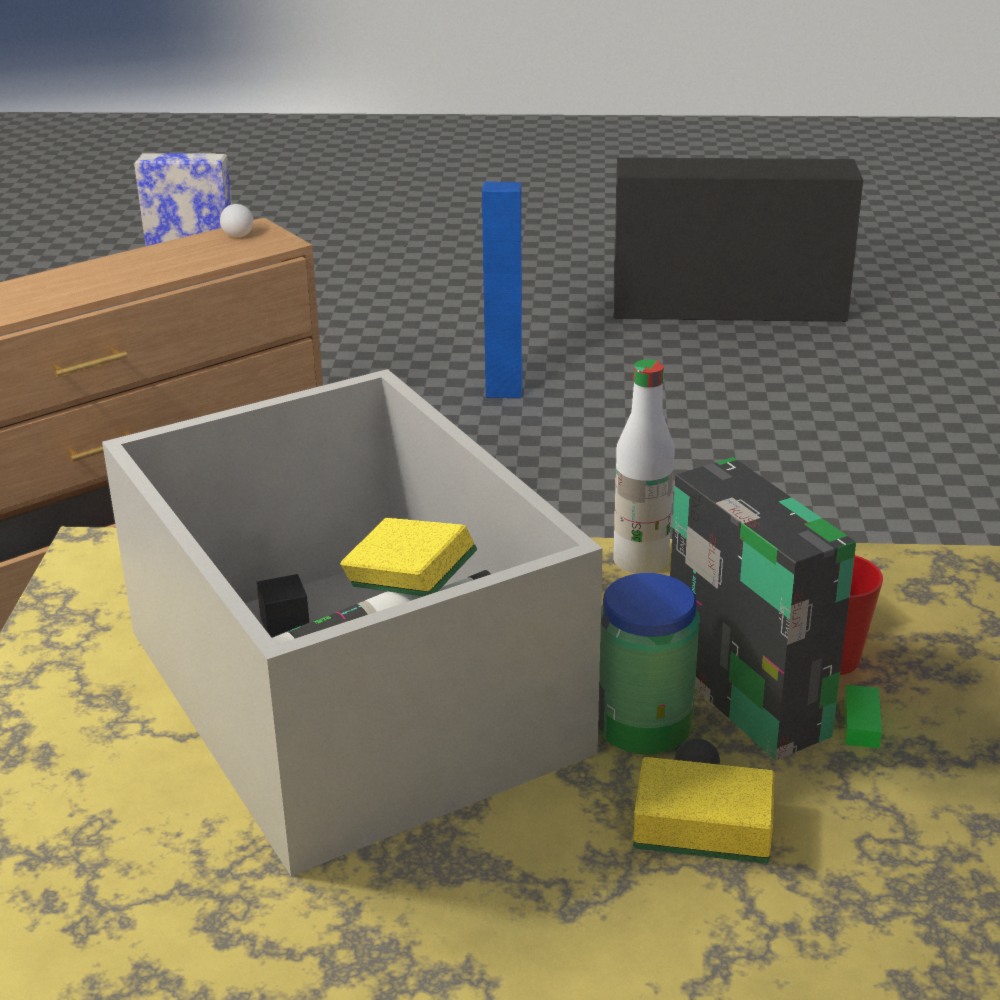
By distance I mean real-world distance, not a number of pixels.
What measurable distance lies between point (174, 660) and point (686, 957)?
0.55 metres

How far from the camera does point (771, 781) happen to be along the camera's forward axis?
1.30 meters

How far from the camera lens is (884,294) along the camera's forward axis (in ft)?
14.21

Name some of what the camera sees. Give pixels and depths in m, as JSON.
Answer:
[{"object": "block", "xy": [862, 716], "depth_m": 1.410}, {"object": "jar", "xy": [647, 663], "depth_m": 1.338}]

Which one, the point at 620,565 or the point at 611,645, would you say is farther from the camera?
the point at 620,565

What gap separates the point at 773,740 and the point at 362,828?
37.5 centimetres

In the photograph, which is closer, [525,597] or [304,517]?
[525,597]

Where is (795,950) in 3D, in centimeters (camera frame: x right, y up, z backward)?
(22.8, -34.8, -119.5)

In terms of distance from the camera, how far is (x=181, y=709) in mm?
1461

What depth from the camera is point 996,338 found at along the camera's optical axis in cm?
407.2

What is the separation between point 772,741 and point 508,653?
0.27 m

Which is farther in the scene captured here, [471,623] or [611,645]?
[611,645]

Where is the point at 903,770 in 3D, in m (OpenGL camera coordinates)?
(0.358, -0.240, -1.374)

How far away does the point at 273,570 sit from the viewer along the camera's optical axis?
1.61 meters

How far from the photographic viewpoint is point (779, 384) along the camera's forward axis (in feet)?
12.65

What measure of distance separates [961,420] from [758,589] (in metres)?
2.51

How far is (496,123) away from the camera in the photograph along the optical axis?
575.1 centimetres

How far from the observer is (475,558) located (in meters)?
1.49
